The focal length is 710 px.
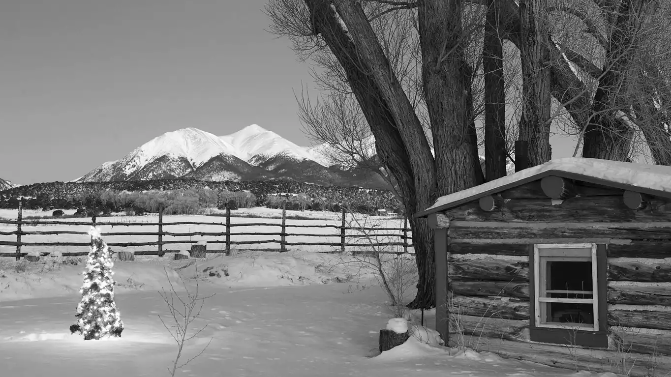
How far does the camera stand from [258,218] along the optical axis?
34258mm

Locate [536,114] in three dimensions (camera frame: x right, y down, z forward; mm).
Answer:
(3121, -1145, 10871)

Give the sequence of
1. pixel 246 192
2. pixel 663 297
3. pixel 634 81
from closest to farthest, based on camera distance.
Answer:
1. pixel 663 297
2. pixel 634 81
3. pixel 246 192

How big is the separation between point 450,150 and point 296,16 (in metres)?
4.41

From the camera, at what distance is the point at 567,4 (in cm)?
1132

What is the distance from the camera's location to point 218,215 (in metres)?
25.6

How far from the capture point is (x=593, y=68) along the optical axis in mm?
11862

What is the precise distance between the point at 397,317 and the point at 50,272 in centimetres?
1003

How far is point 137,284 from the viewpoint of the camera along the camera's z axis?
17.0m

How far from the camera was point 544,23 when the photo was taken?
35.3ft

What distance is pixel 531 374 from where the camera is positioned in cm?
766

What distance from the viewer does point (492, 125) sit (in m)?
12.1

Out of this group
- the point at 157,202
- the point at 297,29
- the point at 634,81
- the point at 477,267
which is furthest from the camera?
the point at 157,202

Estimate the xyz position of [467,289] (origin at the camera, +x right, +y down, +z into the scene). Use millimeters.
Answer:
(1676, 1278, 8954)

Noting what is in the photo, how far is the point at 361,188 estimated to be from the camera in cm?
5672

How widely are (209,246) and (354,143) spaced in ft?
54.2

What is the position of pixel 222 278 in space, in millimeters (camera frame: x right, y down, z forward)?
(-2850, 2278, 18156)

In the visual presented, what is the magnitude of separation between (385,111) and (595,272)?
19.4 ft

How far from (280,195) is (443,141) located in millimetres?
35883

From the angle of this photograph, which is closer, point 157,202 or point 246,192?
point 157,202

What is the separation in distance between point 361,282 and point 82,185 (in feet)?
121

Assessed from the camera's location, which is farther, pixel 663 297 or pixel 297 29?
pixel 297 29
